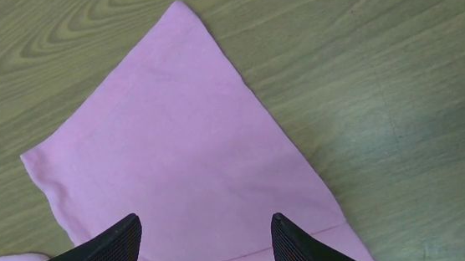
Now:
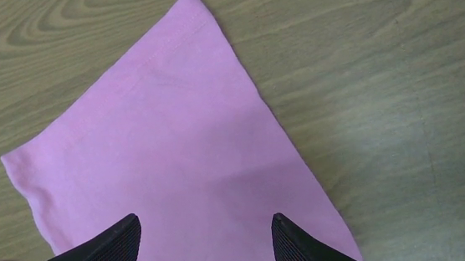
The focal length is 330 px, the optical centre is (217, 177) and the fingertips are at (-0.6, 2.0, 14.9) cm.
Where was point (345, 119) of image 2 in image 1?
[317, 95]
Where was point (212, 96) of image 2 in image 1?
[203, 87]
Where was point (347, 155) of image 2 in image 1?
[322, 126]
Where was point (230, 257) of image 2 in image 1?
[229, 226]
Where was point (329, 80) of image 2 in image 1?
[301, 64]
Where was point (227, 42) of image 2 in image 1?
[212, 39]
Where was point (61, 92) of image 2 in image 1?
[71, 95]
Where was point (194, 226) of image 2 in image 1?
[196, 202]
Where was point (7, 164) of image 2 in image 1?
[26, 161]
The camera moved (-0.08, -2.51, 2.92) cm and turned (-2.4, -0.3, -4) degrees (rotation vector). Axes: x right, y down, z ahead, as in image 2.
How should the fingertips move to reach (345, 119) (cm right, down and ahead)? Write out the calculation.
Same point in image 1: (317, 95)
Lens distortion: small
With the camera's turn undone = (317, 95) rotated by (2.4, 0.3, 4) degrees = (326, 87)
Shift in y = 87 - 119 = -32 px
Pixels from centre = 87 - 177 = -90 px
Depth = (focal length × move down - pixels from centre × move ahead) / shift = (330 × (-2.51) - (-90) × 2.92) / (-32) = (-828.3 - (-262.8)) / (-32) = -565.5 / (-32) = 17.7 cm
Right of the camera = (x - centre x) × depth / focal length = (345 - 217) × 17.7 / 330 = 6.9 cm
Down from the camera = (y - centre y) × depth / focal length = (119 - 177) × 17.7 / 330 = -3.1 cm
From the fingertips = (right, down, depth) - fingertips = (6.9, -3.1, 17.7) - (-0.6, 2.0, 14.9) = (7.5, -5.1, 2.8) cm
Would the fingertips close on that exact spot? no
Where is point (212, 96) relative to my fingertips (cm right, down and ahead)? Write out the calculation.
Same point in image 1: (203, 87)
Lens distortion: small
With the camera's turn undone = (203, 87) rotated by (2.4, 0.3, 4) degrees = (211, 71)
Shift in y = 71 - 96 = -25 px
Pixels from centre = 71 - 177 = -106 px
Depth = (focal length × move down - pixels from centre × move ahead) / shift = (330 × (-2.51) - (-106) × 2.92) / (-25) = (-828.3 - (-309.52)) / (-25) = -518.78 / (-25) = 20.8 cm
Right of the camera = (x - centre x) × depth / focal length = (212 - 217) × 20.8 / 330 = -0.3 cm
Down from the camera = (y - centre y) × depth / focal length = (96 - 177) × 20.8 / 330 = -5.1 cm
From the fingertips = (right, down, depth) - fingertips = (-0.3, -5.1, 20.8) - (-0.6, 2.0, 14.9) = (0.3, -7.1, 5.9) cm
Would the fingertips close on that exact spot? no
